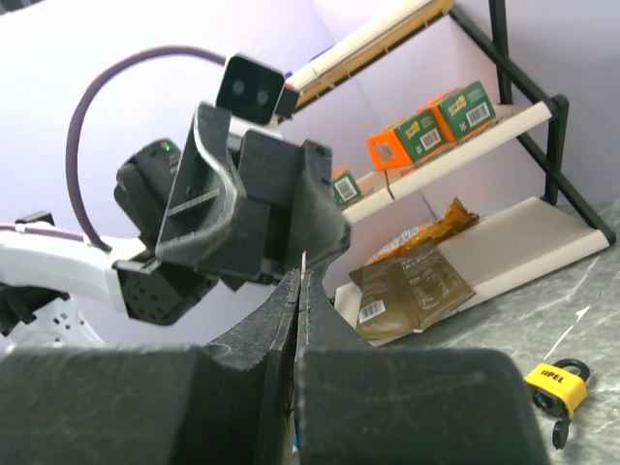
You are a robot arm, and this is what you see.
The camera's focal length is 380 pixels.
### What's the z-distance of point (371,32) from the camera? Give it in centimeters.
50.0 cm.

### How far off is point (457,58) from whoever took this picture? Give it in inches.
28.6 in.

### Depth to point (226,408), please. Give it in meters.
0.044 m.

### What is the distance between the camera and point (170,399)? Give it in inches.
1.2 in.

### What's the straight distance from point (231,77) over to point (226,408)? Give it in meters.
0.260 m.

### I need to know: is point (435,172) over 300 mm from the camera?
Yes.

